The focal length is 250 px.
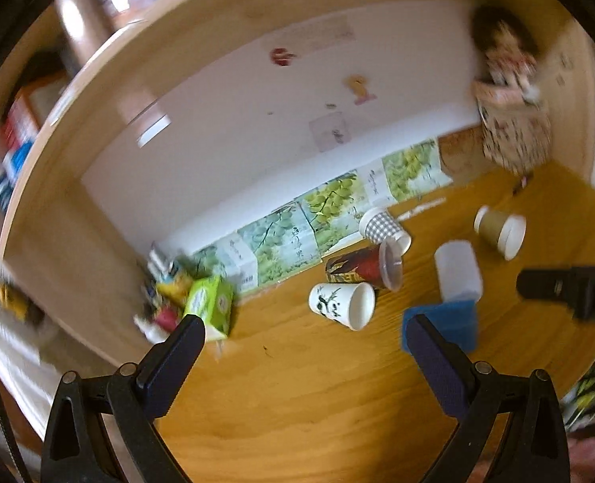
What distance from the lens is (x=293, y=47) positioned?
33.2 centimetres

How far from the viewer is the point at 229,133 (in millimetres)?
416

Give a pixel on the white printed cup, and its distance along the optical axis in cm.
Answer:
(341, 305), 32.4 cm

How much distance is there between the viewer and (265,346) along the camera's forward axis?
401mm

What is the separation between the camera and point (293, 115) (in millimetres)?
413

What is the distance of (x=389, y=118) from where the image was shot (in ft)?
1.414

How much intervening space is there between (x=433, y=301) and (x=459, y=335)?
0.102 metres

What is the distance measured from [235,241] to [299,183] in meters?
0.200

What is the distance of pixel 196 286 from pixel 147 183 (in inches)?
9.95

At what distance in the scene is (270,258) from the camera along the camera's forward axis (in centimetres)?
57.1

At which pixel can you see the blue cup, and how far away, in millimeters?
(447, 322), 236 millimeters

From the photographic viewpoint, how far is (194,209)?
49.7 cm

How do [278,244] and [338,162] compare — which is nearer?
[338,162]

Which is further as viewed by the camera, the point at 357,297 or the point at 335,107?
the point at 335,107

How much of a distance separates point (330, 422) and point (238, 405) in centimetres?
16.2

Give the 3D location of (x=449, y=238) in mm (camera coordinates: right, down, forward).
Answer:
(275, -7, 383)

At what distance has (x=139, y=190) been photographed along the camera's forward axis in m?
0.445

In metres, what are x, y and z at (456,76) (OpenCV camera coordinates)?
(0.353, -0.376, 0.368)

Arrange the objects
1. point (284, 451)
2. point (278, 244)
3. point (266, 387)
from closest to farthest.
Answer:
point (284, 451) < point (266, 387) < point (278, 244)
